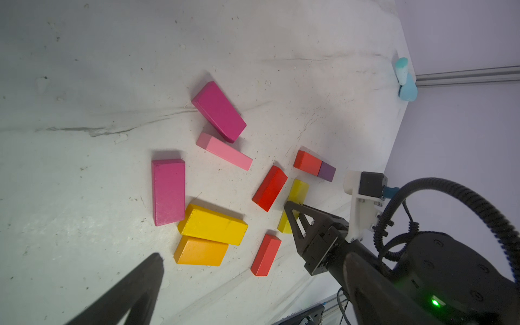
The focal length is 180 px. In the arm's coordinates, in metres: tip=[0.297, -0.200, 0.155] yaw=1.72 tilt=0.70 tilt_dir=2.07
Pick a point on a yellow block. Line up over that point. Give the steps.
Yellow block: at (204, 224)
Going straight down, the gripper lands at: (182, 189)
Gap right in the image ≈ 0.021 m
Gap up in the image ≈ -0.048 m
Image right, in the arm's axes = (cos(yaw), sin(yaw)) = (cos(1.72), sin(1.72)) = (-0.149, 0.989)
Image up, in the arm's axes = (-sin(yaw), cos(yaw)) = (-0.989, -0.149)
Move = gap right * image right + gap up * image up = 0.021 * (-0.149, 0.989) + (-0.048) * (-0.989, -0.149) = (0.044, 0.028) m
New position = tip + move = (0.297, -0.200) + (0.044, 0.028) = (0.341, -0.172) m
Length of the move = sqrt(0.044^2 + 0.028^2) = 0.052 m
Lined up already (within 0.02 m)? 0.052 >= 0.02, so no
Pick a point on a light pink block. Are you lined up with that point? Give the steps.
Light pink block: at (208, 142)
Going straight down, the gripper lands at: (182, 189)
Gap right in the image ≈ 0.025 m
Gap up in the image ≈ 0.044 m
Image right, in the arm's axes = (cos(yaw), sin(yaw)) = (cos(1.72), sin(1.72)) = (-0.149, 0.989)
Image up, in the arm's axes = (-sin(yaw), cos(yaw)) = (-0.989, -0.149)
Move = gap right * image right + gap up * image up = 0.025 * (-0.149, 0.989) + 0.044 * (-0.989, -0.149) = (-0.047, 0.018) m
New position = tip + move = (0.297, -0.200) + (-0.047, 0.018) = (0.250, -0.182) m
Length of the move = sqrt((-0.047)^2 + 0.018^2) = 0.050 m
Lined up (within 0.02 m)? 0.050 >= 0.02, so no
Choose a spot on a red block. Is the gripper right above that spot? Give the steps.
Red block: at (269, 246)
Going straight down, the gripper lands at: (182, 189)
Gap right in the image ≈ 0.128 m
Gap up in the image ≈ -0.129 m
Image right, in the arm's axes = (cos(yaw), sin(yaw)) = (cos(1.72), sin(1.72)) = (-0.149, 0.989)
Image up, in the arm's axes = (-sin(yaw), cos(yaw)) = (-0.989, -0.149)
Move = gap right * image right + gap up * image up = 0.128 * (-0.149, 0.989) + (-0.129) * (-0.989, -0.149) = (0.109, 0.146) m
New position = tip + move = (0.297, -0.200) + (0.109, 0.146) = (0.406, -0.054) m
Length of the move = sqrt(0.109^2 + 0.146^2) = 0.182 m
Lined up (within 0.02 m)? 0.182 >= 0.02, so no
